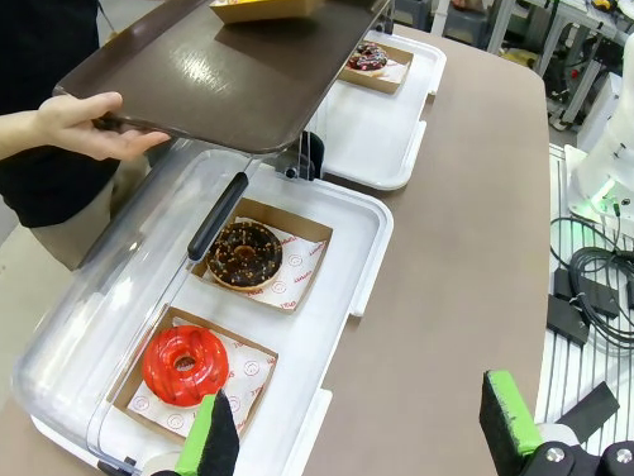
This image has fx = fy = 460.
**Find the distance between the spot at pixel 128,75 and the camera. Measure in centimetres.**
around 48.3 cm

**Find the distance between the spot at pixel 29,160 and the camera. Measure in centimetres.**
around 58.3 cm

**Find the distance between the spot at pixel 244,41 and the camera. Measure in centimetres.**
around 52.2 cm

**Find the distance between the spot at pixel 628,190 and the camera. Measure in centimetres.**
around 83.8 cm

**Find the distance between the spot at pixel 329,147 and the camera. Measure in centimetres.**
around 70.6 cm

**Find the distance between the spot at pixel 177,305 and the camera. Measure in centimetres.**
around 52.7 cm

**Depth reading at the spot at pixel 376,285? Measure in centimetres.**
around 57.6 cm

**how far is the spot at pixel 244,41 from the spot at pixel 329,147 in real life
Measure in centimetres.**
around 23.5 cm

